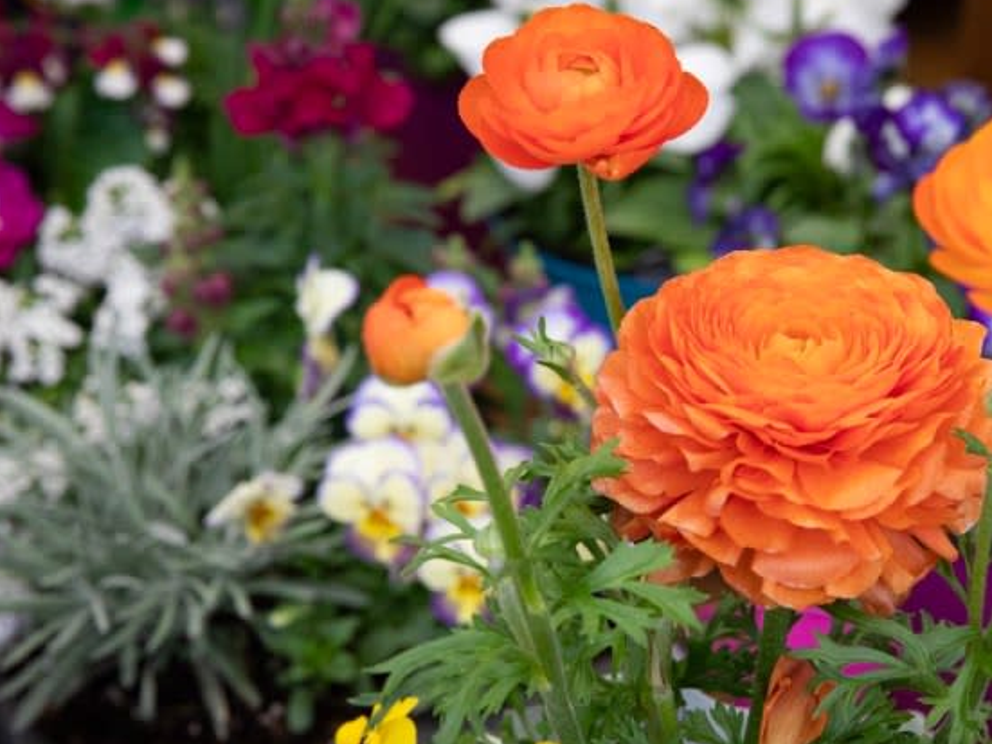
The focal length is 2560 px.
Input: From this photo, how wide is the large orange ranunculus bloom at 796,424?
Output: 3.5 in
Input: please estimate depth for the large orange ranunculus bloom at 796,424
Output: 22.3 in
